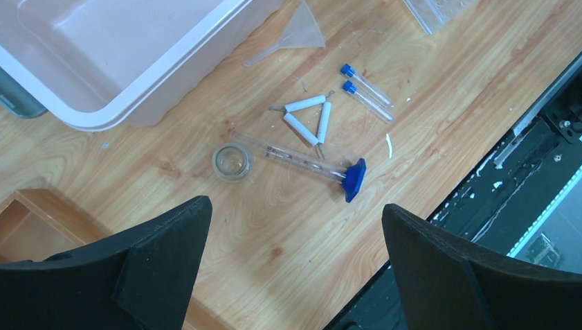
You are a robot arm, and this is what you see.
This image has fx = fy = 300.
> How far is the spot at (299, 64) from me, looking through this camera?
Around 0.398 m.
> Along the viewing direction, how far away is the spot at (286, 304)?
Around 0.380 m.
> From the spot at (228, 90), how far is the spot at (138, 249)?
Around 0.326 m.
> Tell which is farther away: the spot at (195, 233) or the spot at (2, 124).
The spot at (2, 124).
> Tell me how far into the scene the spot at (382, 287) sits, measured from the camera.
Around 0.396 m.
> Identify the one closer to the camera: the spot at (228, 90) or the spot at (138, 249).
The spot at (138, 249).
